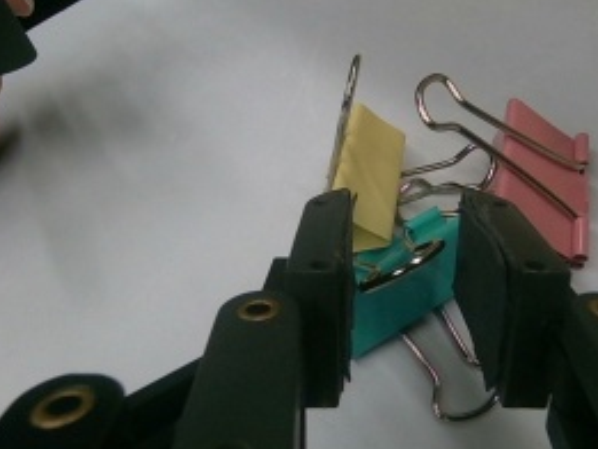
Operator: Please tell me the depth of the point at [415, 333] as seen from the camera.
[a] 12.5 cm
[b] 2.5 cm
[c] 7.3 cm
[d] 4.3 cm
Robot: [a] 12.5 cm
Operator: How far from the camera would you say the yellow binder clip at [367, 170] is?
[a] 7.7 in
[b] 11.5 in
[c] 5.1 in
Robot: [c] 5.1 in
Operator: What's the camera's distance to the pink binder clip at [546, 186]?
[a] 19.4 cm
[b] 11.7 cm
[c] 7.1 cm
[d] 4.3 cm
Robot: [b] 11.7 cm
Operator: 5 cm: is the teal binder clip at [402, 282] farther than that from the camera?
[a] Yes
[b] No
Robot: [a] Yes
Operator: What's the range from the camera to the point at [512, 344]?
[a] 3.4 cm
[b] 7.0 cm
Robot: [b] 7.0 cm
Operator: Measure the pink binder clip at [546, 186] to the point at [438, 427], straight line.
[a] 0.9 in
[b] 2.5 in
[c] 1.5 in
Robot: [b] 2.5 in
